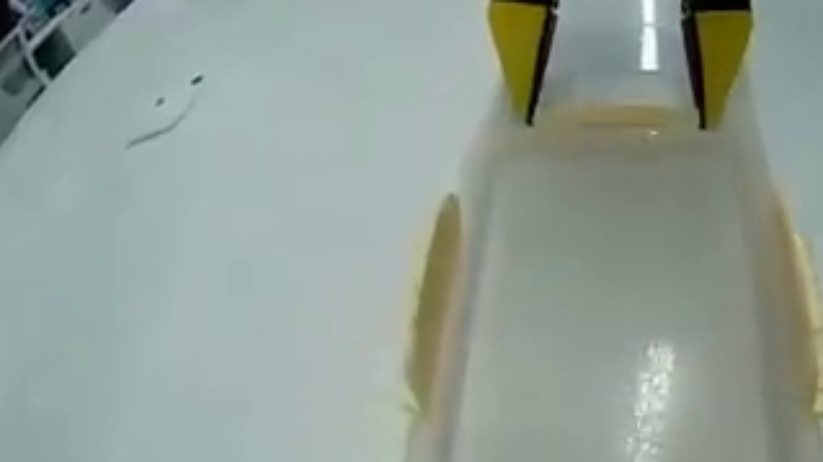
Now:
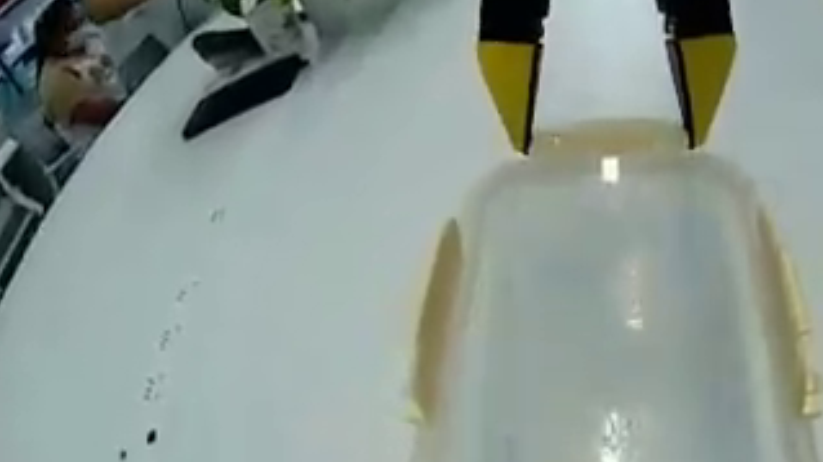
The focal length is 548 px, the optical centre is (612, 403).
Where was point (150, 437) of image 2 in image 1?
[193, 88]
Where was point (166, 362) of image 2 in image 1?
[224, 48]
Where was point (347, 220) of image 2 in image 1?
out of view
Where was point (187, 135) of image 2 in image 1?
out of view
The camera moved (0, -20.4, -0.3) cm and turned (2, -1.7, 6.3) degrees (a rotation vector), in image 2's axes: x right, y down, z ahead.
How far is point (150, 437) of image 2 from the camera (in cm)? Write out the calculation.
Match in image 1: (193, 88)
Lens distortion: too large to triangulate
Depth ≈ 27.1 cm
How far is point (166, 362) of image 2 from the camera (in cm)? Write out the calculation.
Match in image 1: (224, 48)
Lens distortion: too large to triangulate
Depth ≈ 29.7 cm
